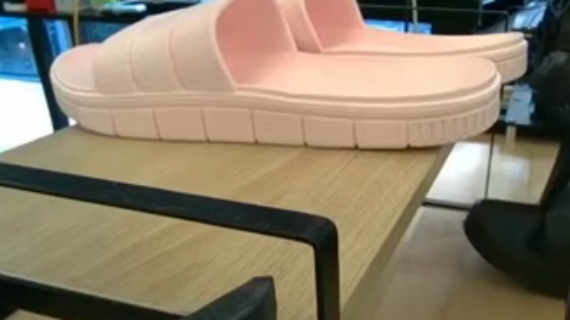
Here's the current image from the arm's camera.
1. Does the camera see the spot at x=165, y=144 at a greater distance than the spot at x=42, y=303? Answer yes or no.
Yes.
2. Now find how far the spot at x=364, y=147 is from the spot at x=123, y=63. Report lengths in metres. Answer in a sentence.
In the real scene, the spot at x=123, y=63 and the spot at x=364, y=147 are separated by 0.126 meters, point to point.
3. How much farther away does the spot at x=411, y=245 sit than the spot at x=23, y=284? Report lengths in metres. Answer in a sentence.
With the spot at x=23, y=284 set to zero depth, the spot at x=411, y=245 sits at 0.285 meters.
